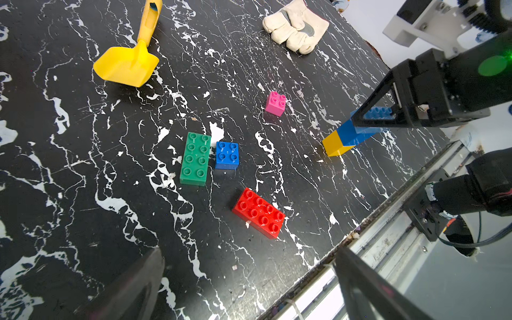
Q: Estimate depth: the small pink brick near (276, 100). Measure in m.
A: 0.317 m
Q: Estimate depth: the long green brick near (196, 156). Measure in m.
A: 0.231 m
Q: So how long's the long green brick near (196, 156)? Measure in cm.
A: 6.5 cm
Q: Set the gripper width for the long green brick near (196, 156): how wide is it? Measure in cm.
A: 3.0 cm
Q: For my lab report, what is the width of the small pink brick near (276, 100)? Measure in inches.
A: 1.4 in
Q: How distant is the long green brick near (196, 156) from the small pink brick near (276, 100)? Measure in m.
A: 0.172 m
